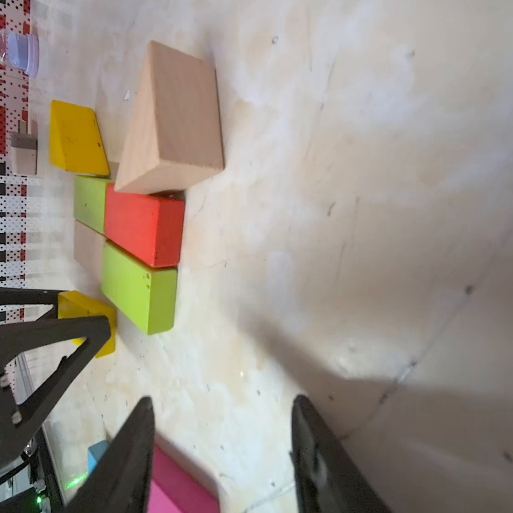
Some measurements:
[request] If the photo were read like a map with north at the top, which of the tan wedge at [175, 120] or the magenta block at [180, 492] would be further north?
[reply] the tan wedge
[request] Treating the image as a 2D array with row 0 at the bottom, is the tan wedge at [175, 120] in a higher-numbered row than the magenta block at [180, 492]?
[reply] yes
